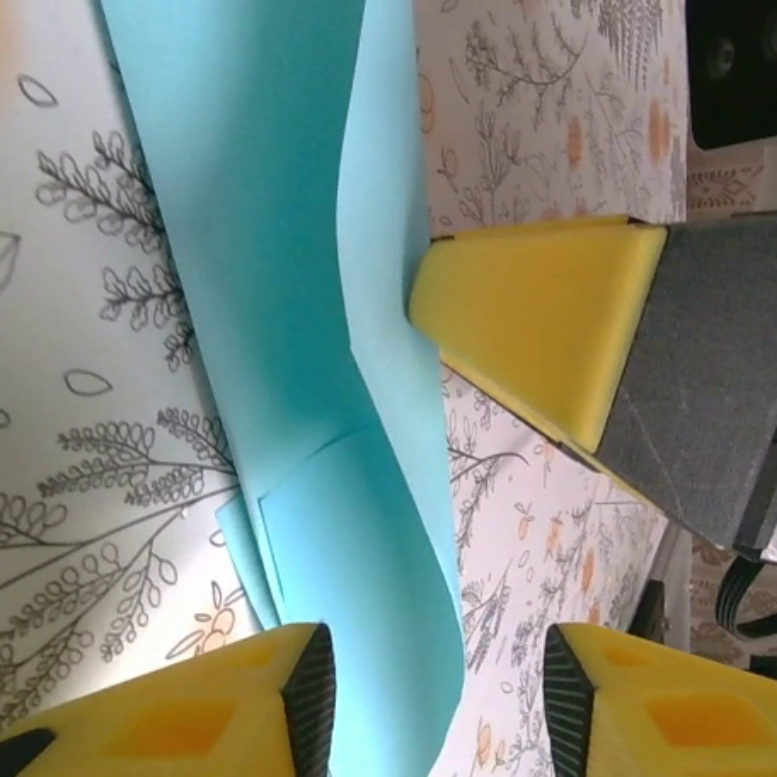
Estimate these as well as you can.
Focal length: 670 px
Input: What is the two-direction offset between the gripper axis and the cyan-blue paper @ (293, 205)?
a. left: 2.3 cm, up: 5.5 cm b. right: 2.3 cm, up: 5.5 cm c. left: 2.3 cm, down: 5.5 cm d. right: 2.3 cm, down: 5.5 cm
Output: a.
Input: How far past the fingertips, in the pointing direction, is the cyan-blue paper @ (293, 205)?
a. 12.9 cm b. 4.1 cm c. 2.3 cm d. 7.2 cm
Output: b.
